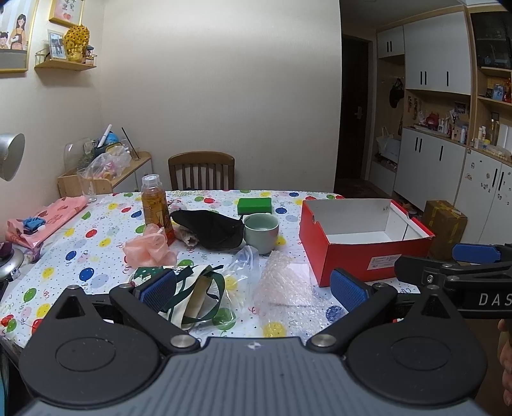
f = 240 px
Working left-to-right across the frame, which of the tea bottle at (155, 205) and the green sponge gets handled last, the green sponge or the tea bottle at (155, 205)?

the green sponge

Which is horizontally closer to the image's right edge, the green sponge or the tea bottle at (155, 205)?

the green sponge

